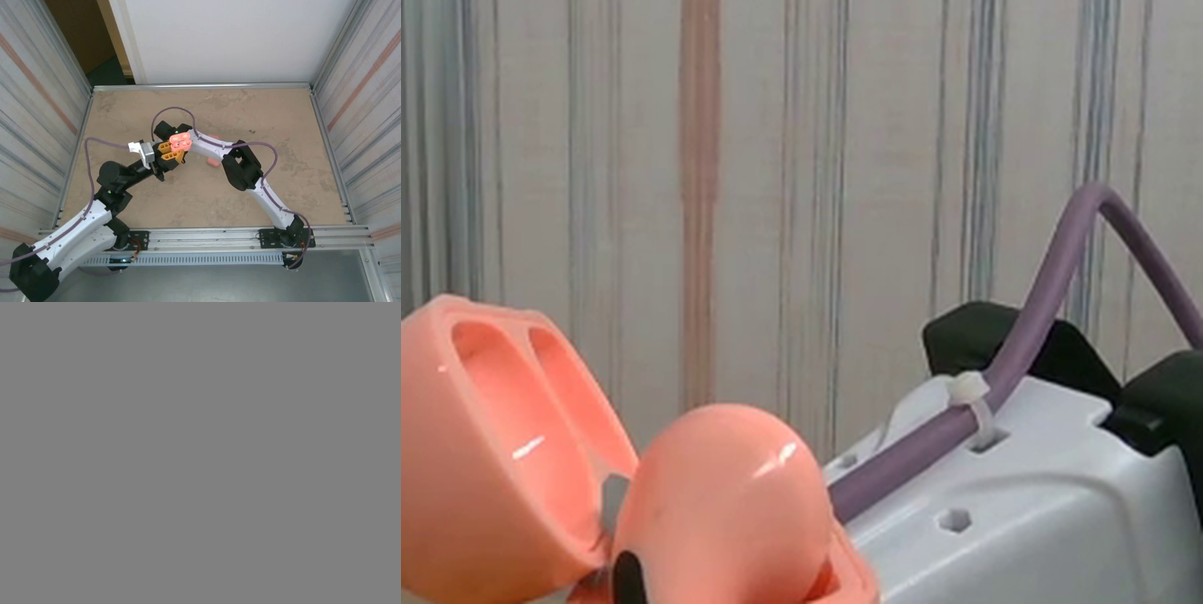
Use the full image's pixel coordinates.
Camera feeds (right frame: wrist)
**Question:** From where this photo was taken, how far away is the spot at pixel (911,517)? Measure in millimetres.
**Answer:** 198 mm

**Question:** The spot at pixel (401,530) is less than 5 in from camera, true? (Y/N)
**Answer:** Y

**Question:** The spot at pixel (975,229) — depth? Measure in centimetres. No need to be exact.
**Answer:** 77 cm

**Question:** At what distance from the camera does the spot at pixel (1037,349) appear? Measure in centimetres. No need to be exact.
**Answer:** 23 cm

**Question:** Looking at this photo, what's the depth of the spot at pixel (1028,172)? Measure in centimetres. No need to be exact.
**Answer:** 75 cm

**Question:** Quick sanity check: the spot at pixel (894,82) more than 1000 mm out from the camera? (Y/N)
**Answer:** N

